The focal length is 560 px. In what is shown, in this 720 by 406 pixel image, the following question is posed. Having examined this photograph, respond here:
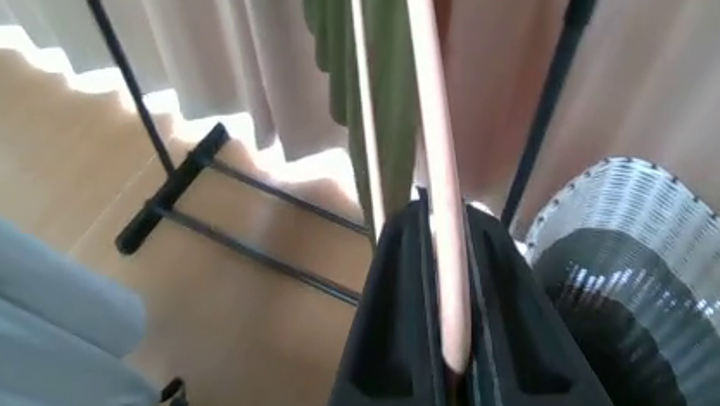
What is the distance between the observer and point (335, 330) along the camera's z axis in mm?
1071

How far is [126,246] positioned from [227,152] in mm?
295

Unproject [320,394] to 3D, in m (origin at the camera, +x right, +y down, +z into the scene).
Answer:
(-0.070, 0.352, 1.011)

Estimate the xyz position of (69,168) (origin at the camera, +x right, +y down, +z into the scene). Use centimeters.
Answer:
(-64.6, -7.4, 131.2)

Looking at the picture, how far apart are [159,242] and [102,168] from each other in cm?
25.0

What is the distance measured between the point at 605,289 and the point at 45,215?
115.2 centimetres

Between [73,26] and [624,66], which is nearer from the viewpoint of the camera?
[624,66]

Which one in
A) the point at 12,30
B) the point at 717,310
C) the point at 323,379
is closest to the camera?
the point at 717,310

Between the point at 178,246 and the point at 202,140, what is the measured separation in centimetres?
26.1

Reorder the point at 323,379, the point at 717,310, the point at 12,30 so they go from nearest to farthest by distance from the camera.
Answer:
the point at 717,310, the point at 323,379, the point at 12,30

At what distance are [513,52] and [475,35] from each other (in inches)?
2.47

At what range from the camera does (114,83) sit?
1431mm

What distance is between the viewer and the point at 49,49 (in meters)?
1.457

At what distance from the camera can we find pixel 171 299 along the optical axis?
3.697 feet

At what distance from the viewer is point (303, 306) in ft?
3.609

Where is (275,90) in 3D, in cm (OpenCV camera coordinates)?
(-16.3, -22.1, 115.1)

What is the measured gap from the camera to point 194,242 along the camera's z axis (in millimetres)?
1193

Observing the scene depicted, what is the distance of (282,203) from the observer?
1.230 m

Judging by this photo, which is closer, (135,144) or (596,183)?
(596,183)

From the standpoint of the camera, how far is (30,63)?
58.29 inches

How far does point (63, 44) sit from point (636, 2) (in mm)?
1209

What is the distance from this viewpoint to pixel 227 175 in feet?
4.186

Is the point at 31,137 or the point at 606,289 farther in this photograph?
the point at 31,137
